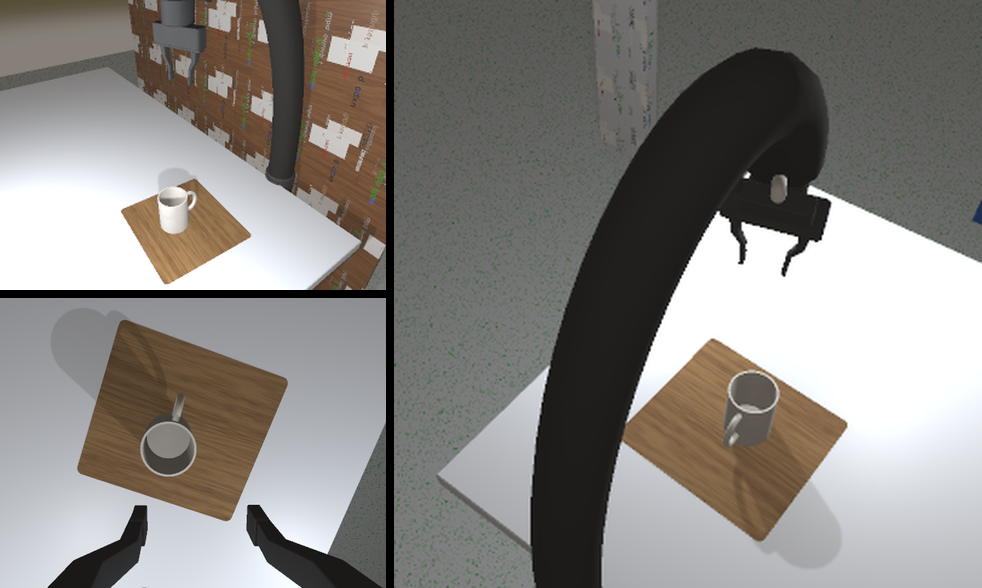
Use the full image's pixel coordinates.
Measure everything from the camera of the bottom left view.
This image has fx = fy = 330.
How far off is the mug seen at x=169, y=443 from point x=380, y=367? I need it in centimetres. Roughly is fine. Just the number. 34
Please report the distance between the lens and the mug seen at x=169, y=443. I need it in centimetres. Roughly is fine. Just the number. 53
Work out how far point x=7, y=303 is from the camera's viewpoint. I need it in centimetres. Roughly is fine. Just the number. 48
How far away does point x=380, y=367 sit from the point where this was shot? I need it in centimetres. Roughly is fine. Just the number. 54
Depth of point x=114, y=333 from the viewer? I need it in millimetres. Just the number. 498
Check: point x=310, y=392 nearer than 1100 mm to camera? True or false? True.
